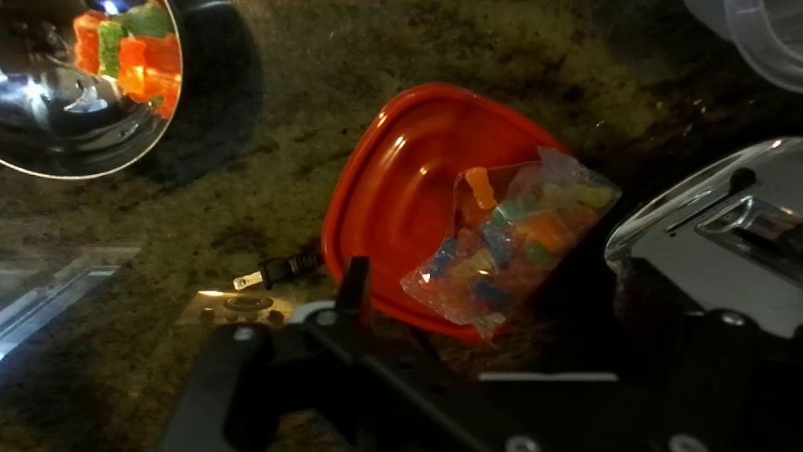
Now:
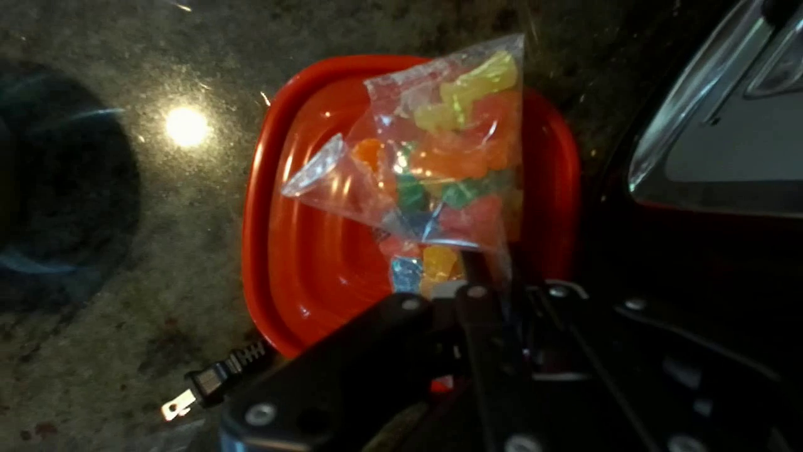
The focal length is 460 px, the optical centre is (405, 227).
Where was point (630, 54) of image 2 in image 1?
[643, 150]
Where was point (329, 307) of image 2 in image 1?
[372, 250]
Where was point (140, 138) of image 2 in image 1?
[272, 76]
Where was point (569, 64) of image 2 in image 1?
[601, 141]
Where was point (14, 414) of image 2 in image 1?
[101, 245]
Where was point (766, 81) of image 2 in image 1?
[711, 225]
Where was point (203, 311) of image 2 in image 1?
[275, 220]
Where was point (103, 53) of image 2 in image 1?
out of view
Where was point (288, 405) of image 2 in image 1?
on the gripper
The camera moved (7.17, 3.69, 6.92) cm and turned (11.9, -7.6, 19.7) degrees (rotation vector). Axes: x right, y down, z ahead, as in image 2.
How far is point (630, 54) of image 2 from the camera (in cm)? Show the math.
In image 1: (643, 150)
Lens distortion: small
Corrected for the turn = (643, 150) rotated by (-11.9, 7.6, -19.7) degrees = (689, 153)
Disparity in y = 153 − 54 = 99 px
Pixels from centre = 153 − 227 = -74 px
Depth = (focal length × move down − pixels from centre × move ahead) ÷ disparity = (460 × 3.69 − (-74) × 6.92) ÷ 99 = (1697.4 − (-512.08)) ÷ 99 = 2209.48 ÷ 99 = 22.3 cm
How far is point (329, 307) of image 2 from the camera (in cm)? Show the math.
In image 1: (372, 250)
Lens distortion: small
Corrected for the turn = (372, 250) rotated by (-11.9, 7.6, -19.7) degrees = (459, 346)
Disparity in x = 459 − 329 = 130 px
Pixels from centre = 459 − 405 = 54 px
Depth = (focal length × move right − pixels from centre × move ahead) ÷ disparity = (460 × 7.17 − 54 × 6.92) ÷ 130 = (3298.2 − 373.68) ÷ 130 = 2924.52 ÷ 130 = 22.5 cm
